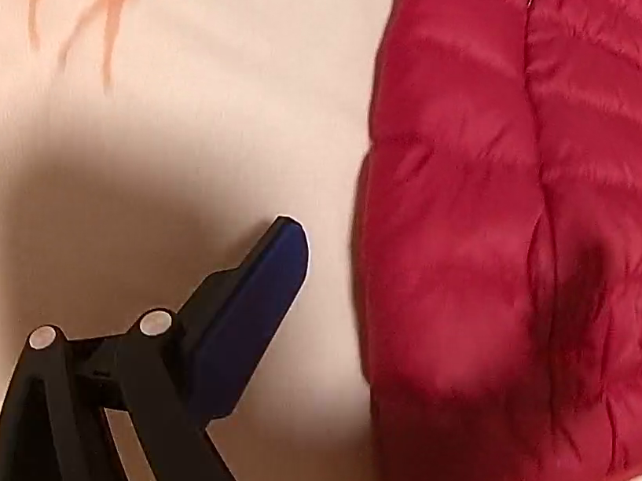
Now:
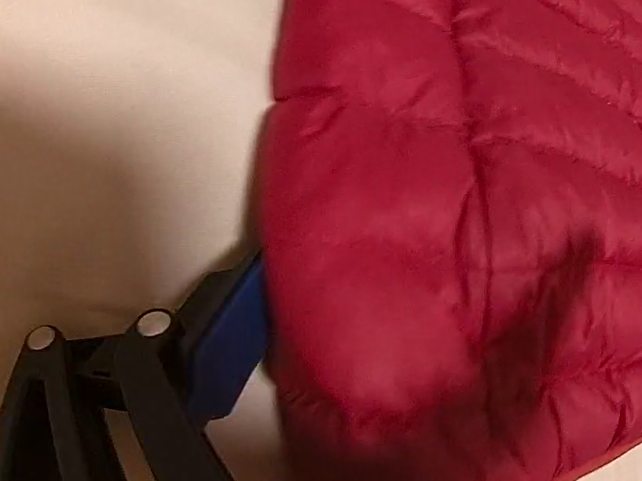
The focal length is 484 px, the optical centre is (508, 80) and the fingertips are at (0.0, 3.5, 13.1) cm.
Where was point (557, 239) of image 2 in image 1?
[616, 262]
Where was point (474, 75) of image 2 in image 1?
[544, 120]
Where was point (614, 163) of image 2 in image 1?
out of view
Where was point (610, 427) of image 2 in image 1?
out of view
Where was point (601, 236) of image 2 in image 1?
out of view
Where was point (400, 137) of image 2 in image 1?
[480, 177]
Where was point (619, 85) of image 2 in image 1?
out of view
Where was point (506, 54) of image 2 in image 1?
[573, 100]
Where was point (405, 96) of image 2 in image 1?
[484, 141]
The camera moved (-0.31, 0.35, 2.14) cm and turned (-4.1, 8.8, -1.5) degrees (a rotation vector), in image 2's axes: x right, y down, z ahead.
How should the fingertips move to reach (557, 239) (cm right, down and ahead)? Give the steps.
Same point in image 1: (616, 262)
Lens distortion: too large to triangulate
Depth by eye ≈ 12.5 cm
Right of the camera ≈ 1.3 cm
Down from the camera ≈ 4.3 cm
From the fingertips = (right, down, depth) - fingertips = (1.3, 4.3, 12.5) - (0.0, 3.5, 13.1) = (1.3, 0.8, -0.6) cm
Between the fingers? yes
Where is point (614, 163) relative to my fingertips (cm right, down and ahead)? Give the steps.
Same point in image 1: out of view, so can't triangulate
Depth by eye ≈ 16.7 cm
Right of the camera = (x - centre x) · depth / focal length = (614 - 508) · 16.7 / 484 = 3.7 cm
Down from the camera = (y - centre y) · depth / focal length = (163 - 80) · 16.7 / 484 = 2.9 cm
From the fingertips = (right, down, depth) - fingertips = (3.7, 2.9, 16.7) - (0.0, 3.5, 13.1) = (3.7, -0.6, 3.6) cm
Between the fingers? no
